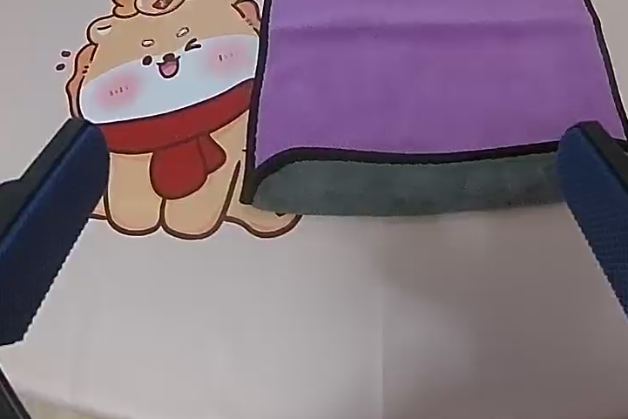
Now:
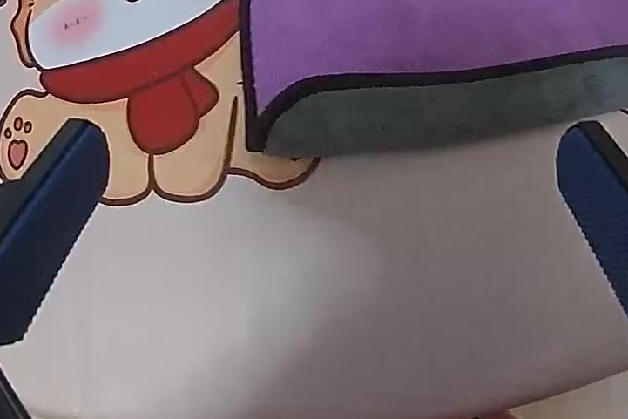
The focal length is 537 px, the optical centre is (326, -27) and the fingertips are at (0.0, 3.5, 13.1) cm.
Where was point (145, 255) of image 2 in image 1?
[147, 279]
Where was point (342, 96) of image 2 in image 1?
[324, 165]
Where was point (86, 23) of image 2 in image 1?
[127, 91]
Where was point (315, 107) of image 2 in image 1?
[299, 172]
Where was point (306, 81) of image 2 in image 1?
[293, 150]
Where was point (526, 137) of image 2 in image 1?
[484, 215]
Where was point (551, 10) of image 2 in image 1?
[529, 105]
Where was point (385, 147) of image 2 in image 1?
[358, 212]
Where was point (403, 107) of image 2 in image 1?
[377, 180]
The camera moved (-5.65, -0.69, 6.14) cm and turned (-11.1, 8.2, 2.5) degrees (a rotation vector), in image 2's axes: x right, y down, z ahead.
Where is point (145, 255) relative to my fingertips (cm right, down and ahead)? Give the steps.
In image 1: (147, 279)
Lens distortion: too large to triangulate
Estimated depth ~ 25.4 cm
Right of the camera ~ -10.0 cm
Down from the camera ~ 15.5 cm
Offset = (right, down, depth) - fingertips = (-10.0, 15.5, 25.4) - (0.0, 3.5, 13.1) = (-10.0, 12.0, 12.3) cm
If I closed now, would that point be between the fingertips? no
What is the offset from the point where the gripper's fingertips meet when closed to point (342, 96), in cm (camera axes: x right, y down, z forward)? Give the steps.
In image 1: (324, 165)
Lens distortion: small
Without the rotation = (324, 165) rotated by (11.1, -8.2, -2.5) degrees = (254, 57)
Shift in x = 254 - 342 = -88 px
Pixels from centre = 254 - 326 = -72 px
Depth = (focal length * move right - pixels from centre * move ahead) / shift = (537 * (-5.65) - (-72) * 6.14) / (-88) = (-3034.05 - (-442.08)) / (-88) = -2591.97 / (-88) = 29.5 cm
Right of the camera = (x - centre x) * depth / focal length = (342 - 326) * 29.5 / 537 = 0.9 cm
Down from the camera = (y - centre y) * depth / focal length = (96 - (-27)) * 29.5 / 537 = 6.8 cm
Offset = (right, down, depth) - fingertips = (0.9, 6.8, 29.5) - (0.0, 3.5, 13.1) = (0.9, 3.3, 16.4) cm
If I closed now, would that point be between the fingertips? no
